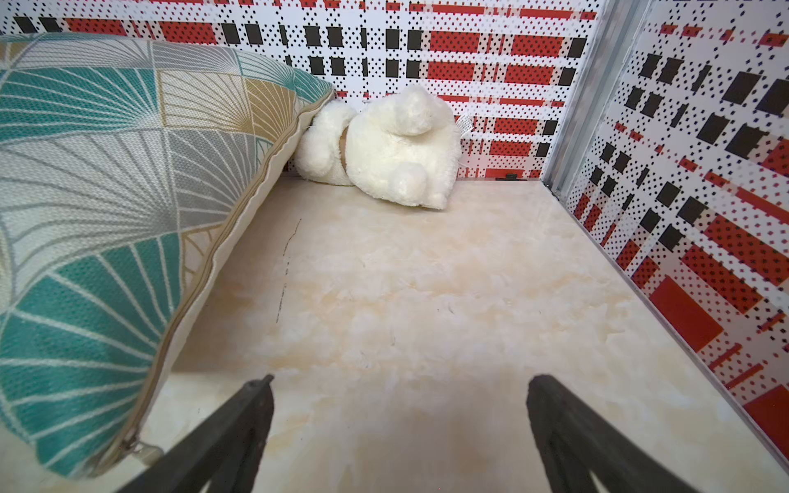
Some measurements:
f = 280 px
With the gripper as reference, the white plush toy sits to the left.
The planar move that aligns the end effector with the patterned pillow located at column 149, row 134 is 16 cm left and 7 cm up.
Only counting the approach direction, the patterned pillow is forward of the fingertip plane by 12 cm.
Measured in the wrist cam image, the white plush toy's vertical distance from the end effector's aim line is 3 cm up.
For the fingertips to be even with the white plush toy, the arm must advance 28 cm.
